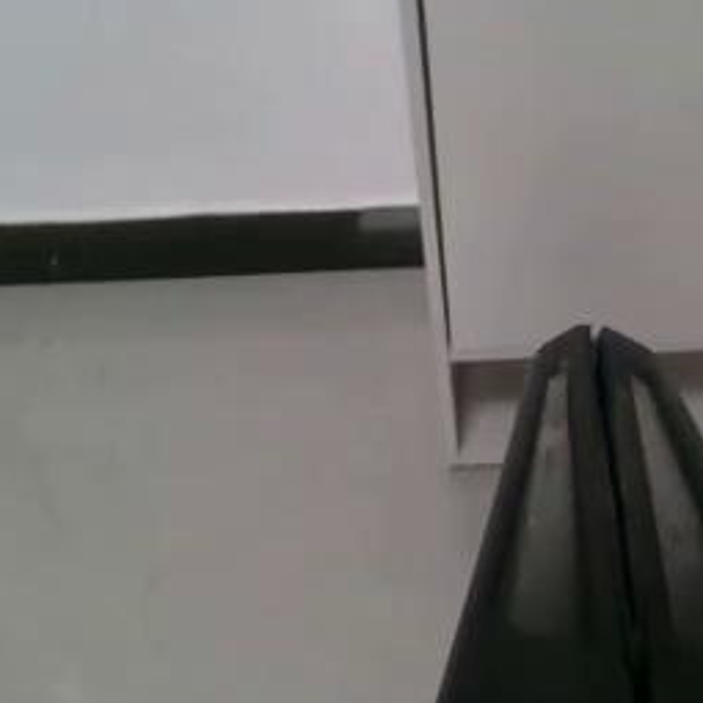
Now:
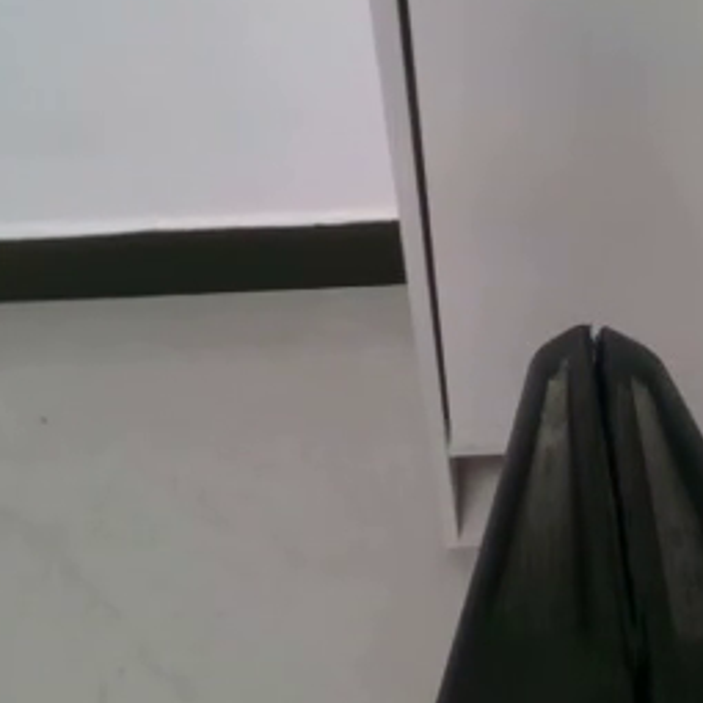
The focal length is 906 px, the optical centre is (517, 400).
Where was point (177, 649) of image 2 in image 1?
[218, 548]
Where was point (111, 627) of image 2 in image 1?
[161, 532]
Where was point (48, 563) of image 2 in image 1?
[107, 484]
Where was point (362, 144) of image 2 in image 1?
[379, 138]
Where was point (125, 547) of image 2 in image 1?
[173, 470]
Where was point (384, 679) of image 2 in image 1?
[396, 571]
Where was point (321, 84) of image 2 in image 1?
[346, 85]
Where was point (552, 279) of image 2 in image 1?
[530, 189]
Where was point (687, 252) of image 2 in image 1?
[634, 165]
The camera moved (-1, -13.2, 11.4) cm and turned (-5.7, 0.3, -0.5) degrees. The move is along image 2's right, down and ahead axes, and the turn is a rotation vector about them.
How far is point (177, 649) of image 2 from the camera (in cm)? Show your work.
In image 1: (218, 548)
Lens distortion: small
With the camera's turn undone = (218, 548) rotated by (5.7, -0.3, 0.5) degrees = (215, 454)
Disparity in y = 454 − 649 = -195 px
Pixels from centre = 454 − 400 = 54 px
Depth = (focal length × move down − pixels from centre × move ahead) / disparity = (906 × (-13.2) − 54 × 11.4) / (-195) = (-11959.2 − 615.6) / (-195) = -12574.8 / (-195) = 64.5 cm
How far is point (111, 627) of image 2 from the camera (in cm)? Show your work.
In image 1: (161, 532)
Lens distortion: small
With the camera's turn undone = (161, 532) rotated by (5.7, -0.3, 0.5) degrees = (158, 438)
Disparity in y = 438 − 627 = -189 px
Pixels from centre = 438 − 400 = 38 px
Depth = (focal length × move down − pixels from centre × move ahead) / disparity = (906 × (-13.2) − 38 × 11.4) / (-189) = (-11959.2 − 433.2) / (-189) = -12392.4 / (-189) = 65.6 cm
